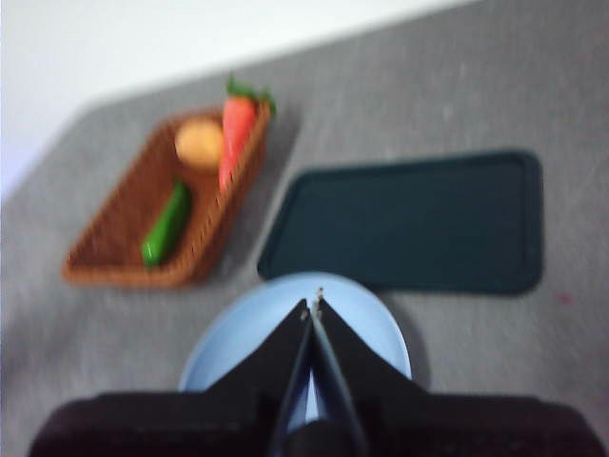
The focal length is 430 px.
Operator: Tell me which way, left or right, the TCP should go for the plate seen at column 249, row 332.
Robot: Left
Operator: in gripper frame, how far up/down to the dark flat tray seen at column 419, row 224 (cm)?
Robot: 7.7 centimetres down
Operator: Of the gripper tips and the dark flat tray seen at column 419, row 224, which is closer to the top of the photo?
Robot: The dark flat tray seen at column 419, row 224
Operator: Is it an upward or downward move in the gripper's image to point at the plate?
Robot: Down
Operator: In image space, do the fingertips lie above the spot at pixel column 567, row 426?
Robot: Yes
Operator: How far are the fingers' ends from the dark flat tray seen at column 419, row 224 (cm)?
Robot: 31.5 centimetres
